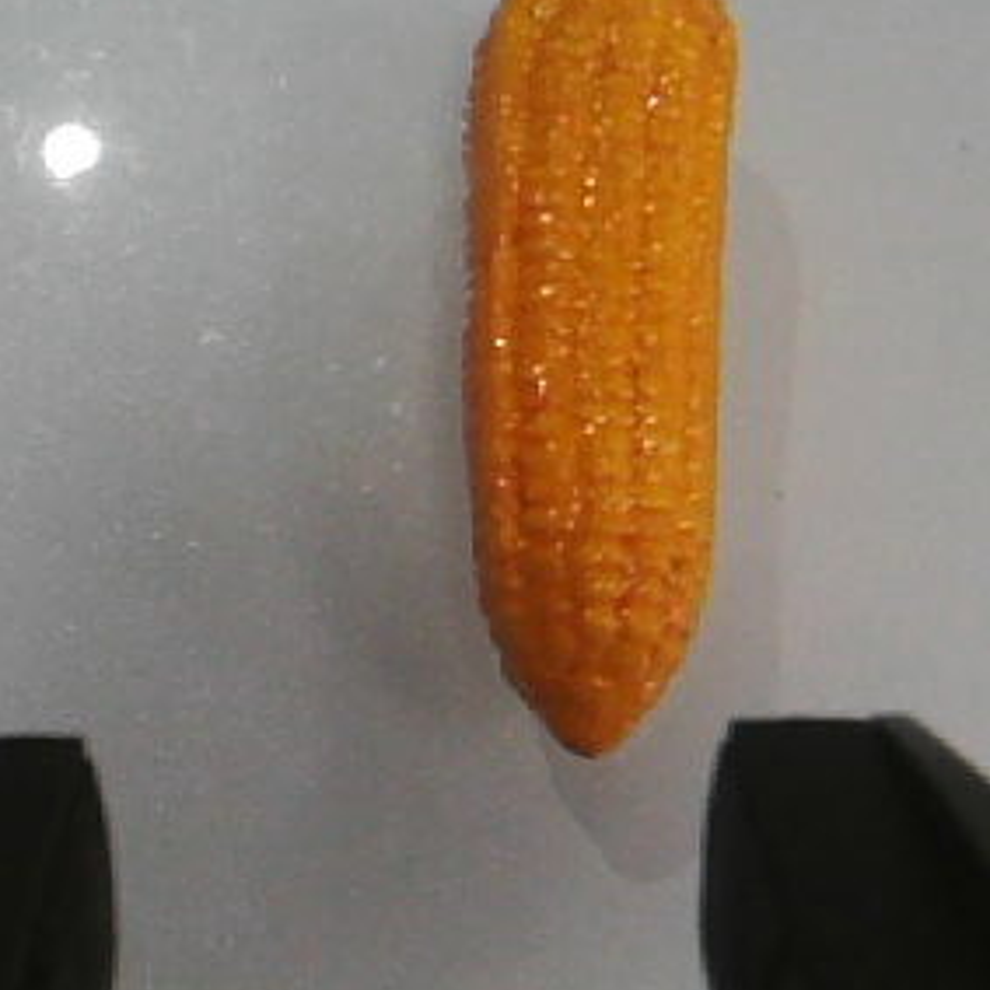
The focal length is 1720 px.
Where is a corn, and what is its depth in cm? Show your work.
Position in the image: (606, 54)
Opposite edges: (466, 341), (717, 353)
Size in pixels = sqrt((717 - 466)**2 + (353 - 341)**2) = 251 px
Actual size ~ 3.9 cm
Depth = focal length * actual size / size in pixels = 1720 * 3.9 / 251 = 26.7 cm
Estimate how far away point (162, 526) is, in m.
0.304
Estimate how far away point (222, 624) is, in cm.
29.6
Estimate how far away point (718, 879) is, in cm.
10.9
